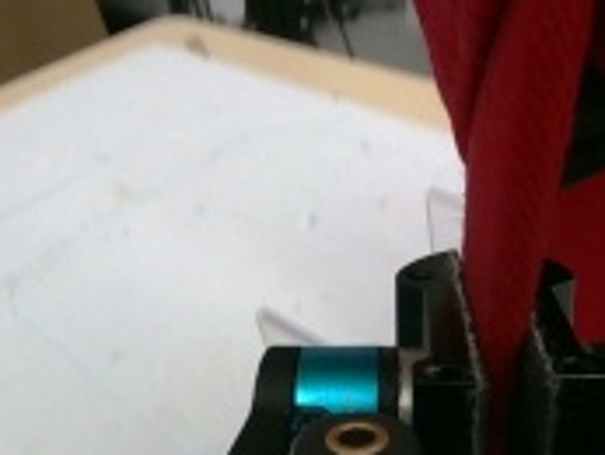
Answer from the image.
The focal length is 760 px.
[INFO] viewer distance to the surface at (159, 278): 33.2 cm
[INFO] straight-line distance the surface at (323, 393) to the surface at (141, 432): 18.9 cm
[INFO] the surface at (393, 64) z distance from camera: 216.7 cm
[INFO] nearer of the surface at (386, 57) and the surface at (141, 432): the surface at (141, 432)
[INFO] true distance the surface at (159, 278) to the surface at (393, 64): 192.3 cm
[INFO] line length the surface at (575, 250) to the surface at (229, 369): 14.5 cm
